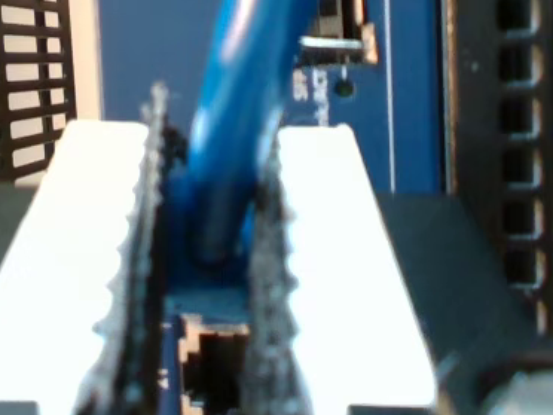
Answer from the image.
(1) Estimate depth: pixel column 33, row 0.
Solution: 48.3 cm from the camera.
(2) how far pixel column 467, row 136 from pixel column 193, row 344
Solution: They're about 4.7 cm apart.
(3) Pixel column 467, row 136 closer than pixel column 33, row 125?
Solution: yes
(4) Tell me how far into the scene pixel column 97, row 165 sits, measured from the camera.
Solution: 9.5 cm or so.
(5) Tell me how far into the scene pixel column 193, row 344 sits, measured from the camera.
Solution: Depth: 12.3 cm.
